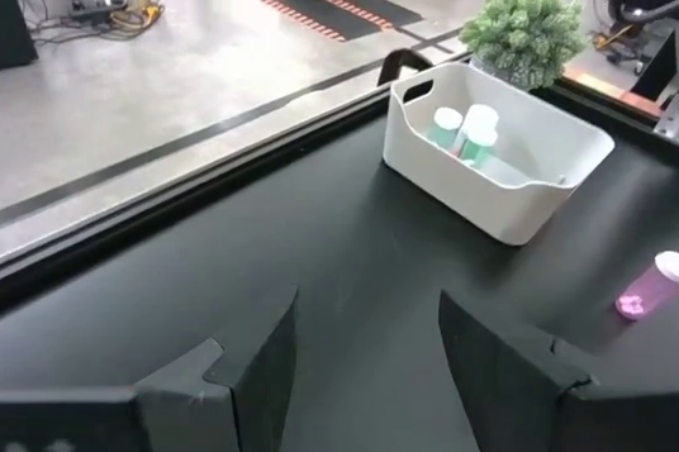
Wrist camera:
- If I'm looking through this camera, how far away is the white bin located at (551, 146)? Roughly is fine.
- 43 cm
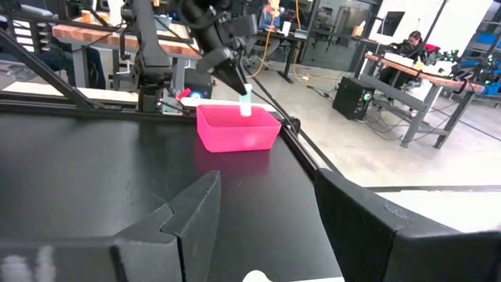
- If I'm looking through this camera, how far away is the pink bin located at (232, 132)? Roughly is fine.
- 56 cm
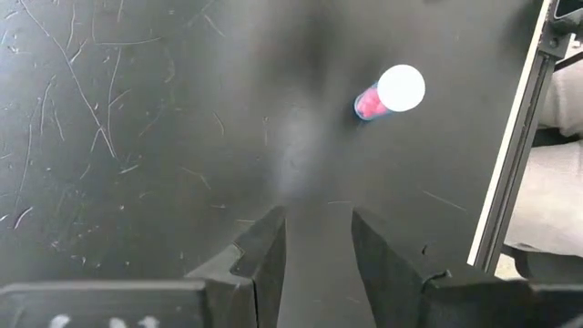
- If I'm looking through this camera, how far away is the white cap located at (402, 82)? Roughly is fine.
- 17 cm
